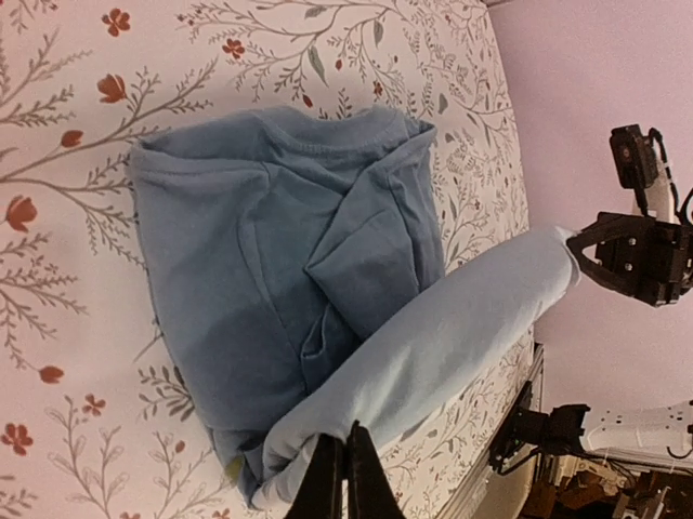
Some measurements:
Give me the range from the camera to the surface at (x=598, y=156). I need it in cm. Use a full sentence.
Measured from the camera, the surface at (x=598, y=156) is 53.5 centimetres away.
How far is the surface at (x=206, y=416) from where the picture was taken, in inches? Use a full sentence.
The surface at (x=206, y=416) lies at roughly 7.2 inches from the camera.
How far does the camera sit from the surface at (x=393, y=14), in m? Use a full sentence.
The surface at (x=393, y=14) sits 0.312 metres from the camera.
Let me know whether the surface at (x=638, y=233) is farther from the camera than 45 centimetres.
No.
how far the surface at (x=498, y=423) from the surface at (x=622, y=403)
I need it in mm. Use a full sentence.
In the real scene, the surface at (x=498, y=423) and the surface at (x=622, y=403) are separated by 385 millimetres, point to point.
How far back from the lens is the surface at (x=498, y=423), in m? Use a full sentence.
The surface at (x=498, y=423) is at a depth of 0.543 metres.
